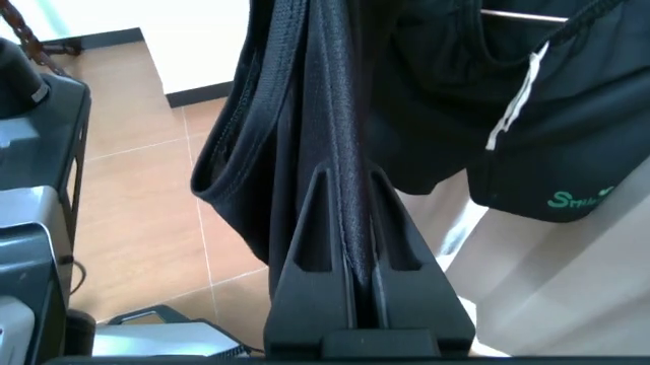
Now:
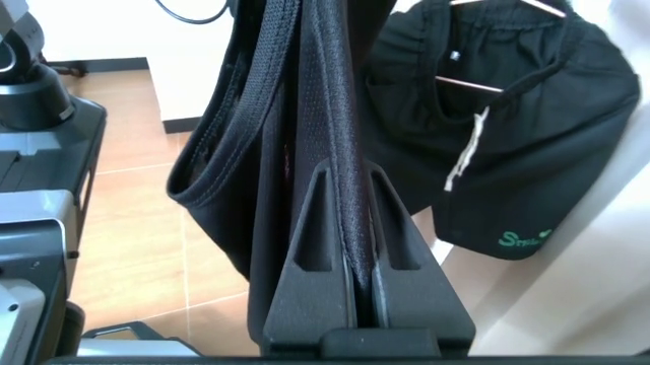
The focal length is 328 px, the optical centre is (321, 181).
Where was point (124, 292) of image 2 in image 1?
[146, 274]
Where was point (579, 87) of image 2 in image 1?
out of view
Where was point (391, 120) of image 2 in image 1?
[422, 69]
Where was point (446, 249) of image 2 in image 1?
[480, 213]
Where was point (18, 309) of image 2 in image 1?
[4, 334]
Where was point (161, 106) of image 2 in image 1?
[162, 79]
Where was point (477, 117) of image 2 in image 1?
[533, 55]
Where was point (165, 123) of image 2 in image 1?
[168, 96]
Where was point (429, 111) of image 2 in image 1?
[470, 53]
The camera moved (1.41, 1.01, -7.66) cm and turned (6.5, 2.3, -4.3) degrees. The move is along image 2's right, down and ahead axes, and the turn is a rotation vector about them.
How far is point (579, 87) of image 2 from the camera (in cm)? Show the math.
Same point in image 1: out of view, so can't triangulate
Depth ≈ 45.7 cm
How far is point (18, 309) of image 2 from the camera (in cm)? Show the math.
Same point in image 1: (4, 334)
Lens distortion: small
Without the rotation = (4, 334) rotated by (-6.5, -2.3, 4.3) degrees = (-56, 362)
Parallax in x = -56 - 18 = -74 px
Pixels from centre = -56 - 321 = -377 px
Depth = (focal length × move right - pixels from centre × move ahead) / parallax = (328 × 1.41 - (-377) × (-7.66)) / (-74) = (462.48 - 2887.82) / (-74) = -2425.34 / (-74) = 32.8 cm
